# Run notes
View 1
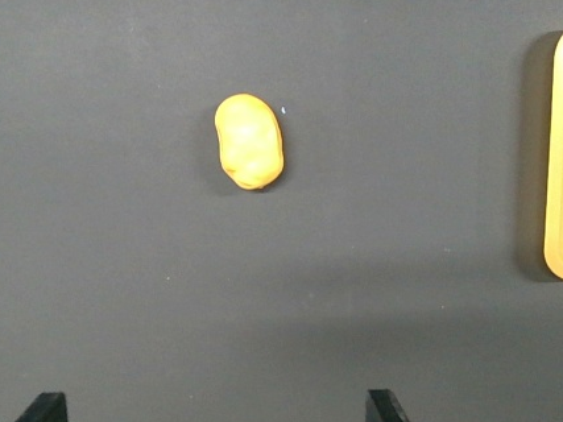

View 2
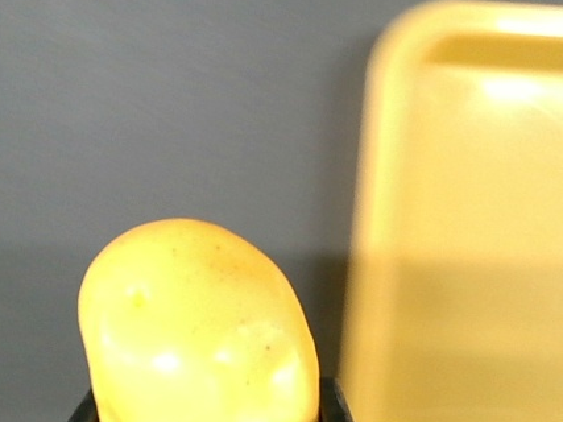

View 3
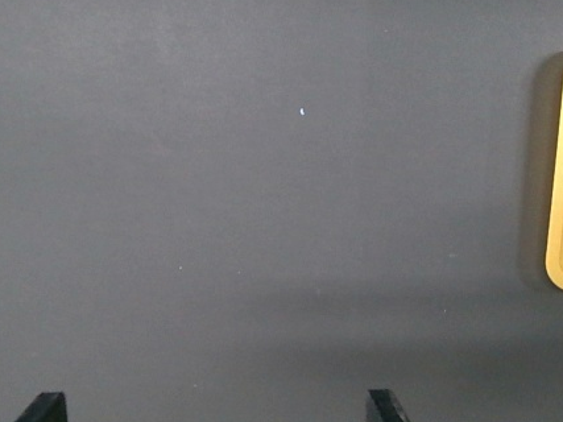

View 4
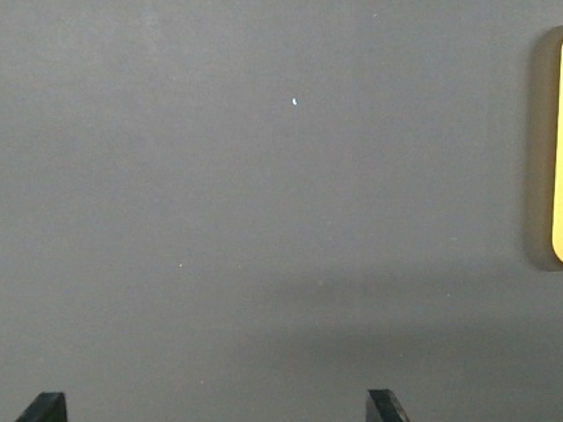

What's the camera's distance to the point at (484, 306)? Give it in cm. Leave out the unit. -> 59.4
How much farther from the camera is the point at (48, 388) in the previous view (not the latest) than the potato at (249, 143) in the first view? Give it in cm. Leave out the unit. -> 8.9
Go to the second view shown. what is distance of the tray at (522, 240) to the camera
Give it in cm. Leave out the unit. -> 28.0
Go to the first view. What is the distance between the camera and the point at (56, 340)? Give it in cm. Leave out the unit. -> 56.3
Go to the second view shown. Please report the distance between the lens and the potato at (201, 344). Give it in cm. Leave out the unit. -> 11.6
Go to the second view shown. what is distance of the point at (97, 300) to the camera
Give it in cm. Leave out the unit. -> 12.2
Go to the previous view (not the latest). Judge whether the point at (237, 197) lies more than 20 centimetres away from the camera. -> Yes.
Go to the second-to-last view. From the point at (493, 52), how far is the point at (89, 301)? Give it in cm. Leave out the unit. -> 52.5
